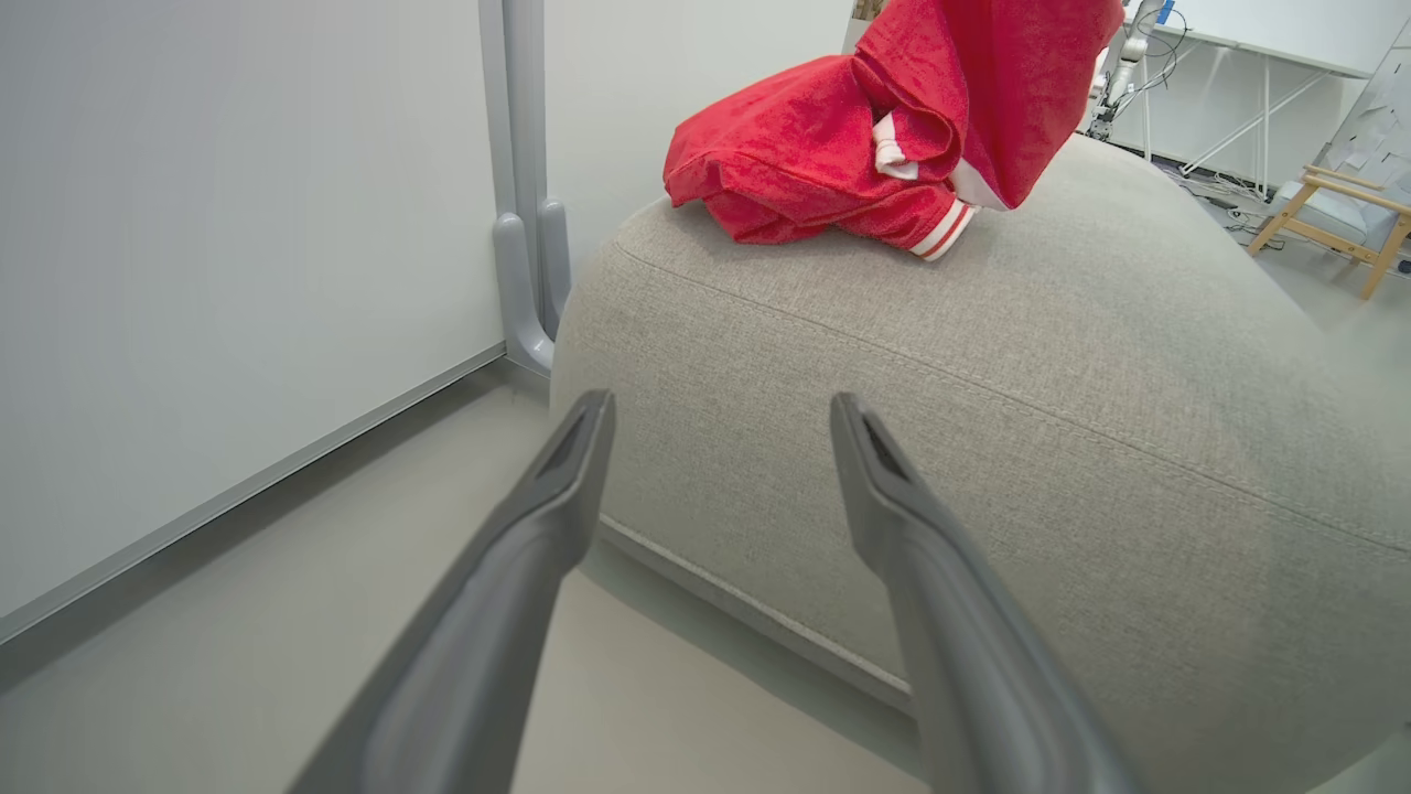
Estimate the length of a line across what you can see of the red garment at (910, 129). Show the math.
Physical size: about 24.3 cm
Endpoints: (677, 129), (1074, 129)
Apparent size = 1074 - 677 = 397 px
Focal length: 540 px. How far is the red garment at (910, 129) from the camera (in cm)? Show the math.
Depth = focal length * physical size / apparent size = 540 * 24.3 / 397 = 33.1 cm
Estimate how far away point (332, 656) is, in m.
0.421
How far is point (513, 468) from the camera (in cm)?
60.8
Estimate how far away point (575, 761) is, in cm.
39.1
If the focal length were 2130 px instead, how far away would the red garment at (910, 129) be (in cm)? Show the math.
Depth = focal length * physical size / apparent size = 2130 * 24.3 / 397 = 130.4 cm
